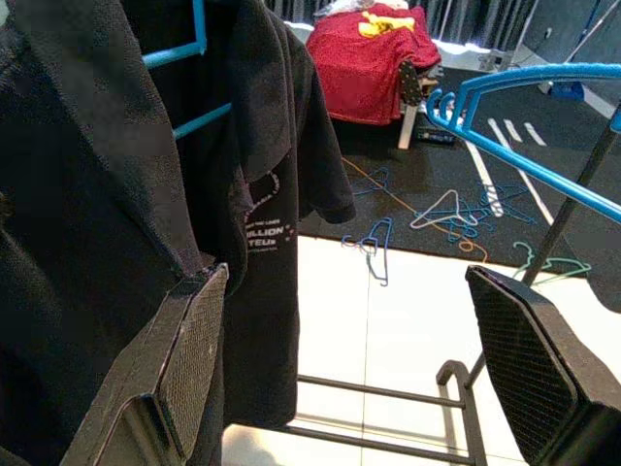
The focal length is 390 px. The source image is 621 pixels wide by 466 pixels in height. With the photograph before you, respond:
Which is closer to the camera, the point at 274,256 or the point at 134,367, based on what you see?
the point at 134,367

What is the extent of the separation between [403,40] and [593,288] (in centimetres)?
104.5

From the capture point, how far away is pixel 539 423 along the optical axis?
7.5 centimetres

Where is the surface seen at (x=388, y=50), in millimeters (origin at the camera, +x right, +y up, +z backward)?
(286, 654, -1441)

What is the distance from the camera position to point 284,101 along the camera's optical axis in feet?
0.852

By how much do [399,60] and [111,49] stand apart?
1423 millimetres

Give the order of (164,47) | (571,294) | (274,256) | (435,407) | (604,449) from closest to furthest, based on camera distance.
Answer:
(604,449) < (164,47) < (274,256) < (435,407) < (571,294)

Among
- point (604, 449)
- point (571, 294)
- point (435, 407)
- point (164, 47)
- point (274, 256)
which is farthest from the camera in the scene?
point (571, 294)

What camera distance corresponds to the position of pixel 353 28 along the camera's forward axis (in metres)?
1.531

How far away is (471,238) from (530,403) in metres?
1.298

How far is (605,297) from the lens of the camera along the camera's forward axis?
45.31 inches

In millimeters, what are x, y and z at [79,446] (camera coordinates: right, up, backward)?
(-37, -34, -62)

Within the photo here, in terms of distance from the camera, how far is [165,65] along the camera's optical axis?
22.2 centimetres

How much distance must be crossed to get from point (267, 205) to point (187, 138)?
123 millimetres

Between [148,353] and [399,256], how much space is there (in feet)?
3.835

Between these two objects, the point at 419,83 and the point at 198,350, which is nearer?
the point at 198,350

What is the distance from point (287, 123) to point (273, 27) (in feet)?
0.199

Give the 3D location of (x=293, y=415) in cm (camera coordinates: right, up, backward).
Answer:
(-2.7, -29.1, -61.4)

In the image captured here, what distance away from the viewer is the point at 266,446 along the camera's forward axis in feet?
2.616

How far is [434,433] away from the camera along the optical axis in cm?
83.7

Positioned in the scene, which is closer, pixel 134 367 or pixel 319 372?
pixel 134 367

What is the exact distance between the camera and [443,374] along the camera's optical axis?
89.1cm

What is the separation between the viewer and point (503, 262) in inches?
47.67
